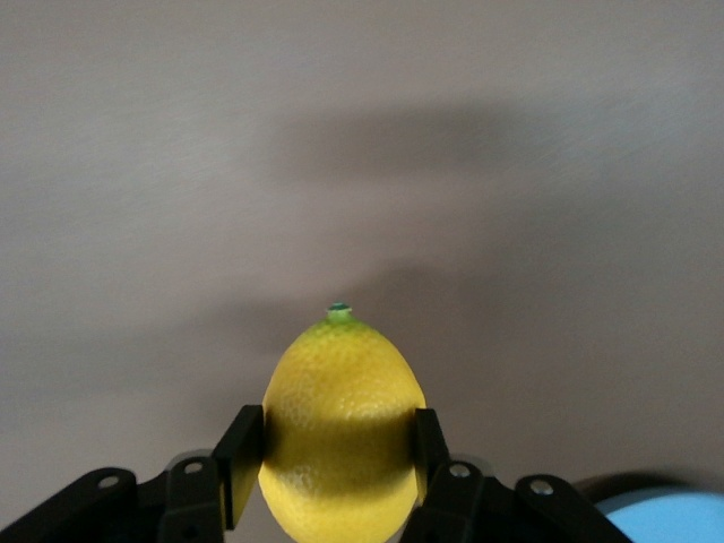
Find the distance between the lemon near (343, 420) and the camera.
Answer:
Approximately 133 mm
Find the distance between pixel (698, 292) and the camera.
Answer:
Approximately 255 mm
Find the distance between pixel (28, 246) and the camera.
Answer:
Approximately 217 mm
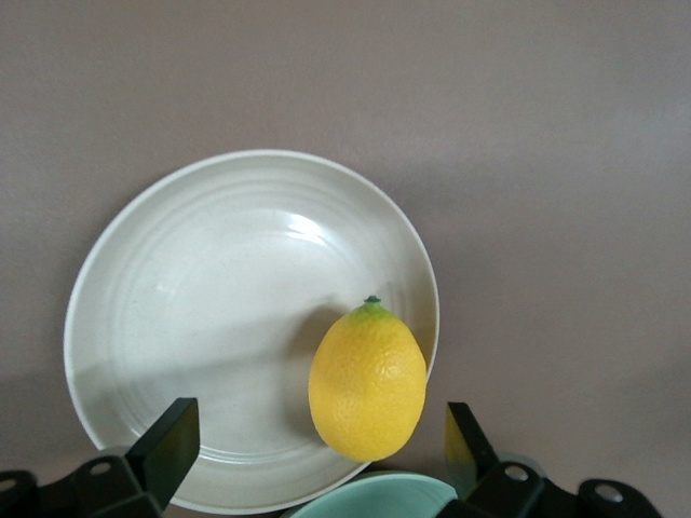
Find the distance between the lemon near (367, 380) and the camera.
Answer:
Approximately 203 mm
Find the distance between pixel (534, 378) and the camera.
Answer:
Approximately 324 mm
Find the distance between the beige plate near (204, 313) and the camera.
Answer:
Approximately 225 mm
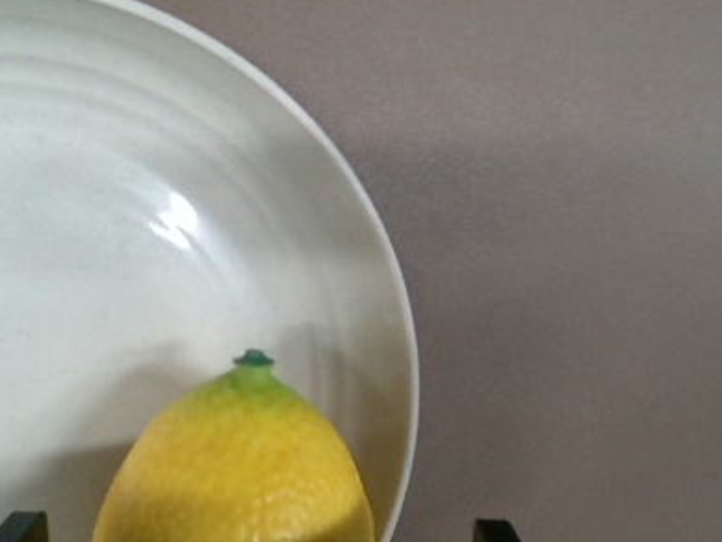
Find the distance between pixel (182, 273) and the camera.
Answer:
Approximately 180 mm
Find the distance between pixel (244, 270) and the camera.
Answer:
Approximately 185 mm
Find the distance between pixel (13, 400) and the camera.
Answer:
Approximately 166 mm
